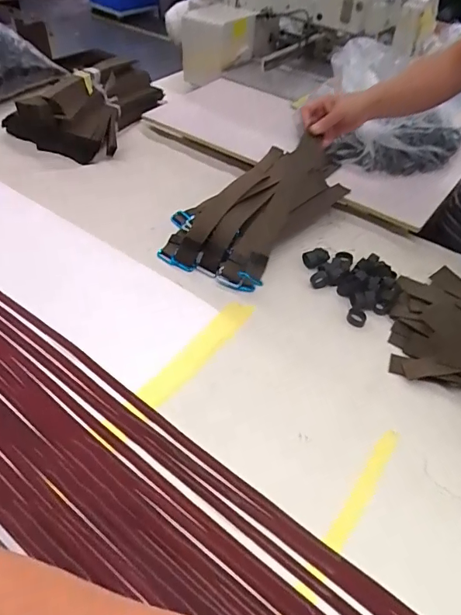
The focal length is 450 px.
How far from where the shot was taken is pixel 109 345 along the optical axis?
1.15 meters

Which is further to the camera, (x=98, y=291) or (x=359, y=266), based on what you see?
(x=98, y=291)

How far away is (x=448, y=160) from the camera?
109.3cm

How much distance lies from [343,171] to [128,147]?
1.794ft

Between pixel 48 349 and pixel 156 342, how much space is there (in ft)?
1.27

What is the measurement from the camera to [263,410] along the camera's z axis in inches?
28.52

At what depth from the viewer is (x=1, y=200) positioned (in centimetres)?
106.7

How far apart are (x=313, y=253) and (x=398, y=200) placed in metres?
0.32

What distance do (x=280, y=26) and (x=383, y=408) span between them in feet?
4.60

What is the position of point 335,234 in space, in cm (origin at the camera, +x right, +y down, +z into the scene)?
(23.0, -15.9, 99.3)

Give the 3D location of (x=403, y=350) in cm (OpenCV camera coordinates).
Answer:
(29.8, 7.4, 78.5)

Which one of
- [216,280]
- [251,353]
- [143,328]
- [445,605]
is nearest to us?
[445,605]

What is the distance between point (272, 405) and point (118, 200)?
2.341ft

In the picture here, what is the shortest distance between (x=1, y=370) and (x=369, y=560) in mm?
597

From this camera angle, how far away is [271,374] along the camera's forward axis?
0.75 meters

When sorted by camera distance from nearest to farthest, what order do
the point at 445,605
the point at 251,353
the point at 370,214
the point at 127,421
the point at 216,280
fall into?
the point at 445,605
the point at 127,421
the point at 251,353
the point at 216,280
the point at 370,214

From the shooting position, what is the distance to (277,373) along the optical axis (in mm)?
751

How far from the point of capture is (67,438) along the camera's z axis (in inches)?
25.83

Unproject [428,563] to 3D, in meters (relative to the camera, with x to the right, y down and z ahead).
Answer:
(0.244, 0.314, 0.566)

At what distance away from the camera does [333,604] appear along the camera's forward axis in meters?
0.53

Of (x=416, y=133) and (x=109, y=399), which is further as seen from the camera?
(x=416, y=133)

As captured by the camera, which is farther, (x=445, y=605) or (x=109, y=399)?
(x=109, y=399)

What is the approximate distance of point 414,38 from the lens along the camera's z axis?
1.29m
